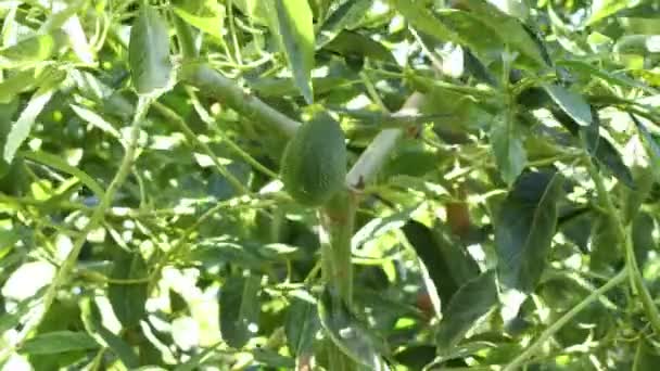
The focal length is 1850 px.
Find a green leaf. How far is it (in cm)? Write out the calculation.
Position in the image: (527, 230)
Edges: (511, 289), (541, 173)
Apparent span = sqrt((541 - 511)^2 + (289 - 173)^2) = 120 px
Physical span ≈ 13.4 cm
Depth = focal length * physical span / apparent span = 1850 * 13.4 / 120 = 206.6 cm
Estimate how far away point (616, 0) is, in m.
2.03
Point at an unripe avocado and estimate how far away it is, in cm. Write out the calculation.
Position in the image: (315, 162)
Edges: (305, 204), (326, 114)
Apparent span = sqrt((326 - 305)^2 + (204 - 114)^2) = 92 px
Physical span ≈ 9.2 cm
Depth = focal length * physical span / apparent span = 1850 * 9.2 / 92 = 185.0 cm
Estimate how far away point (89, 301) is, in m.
2.42
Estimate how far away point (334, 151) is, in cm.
183.2
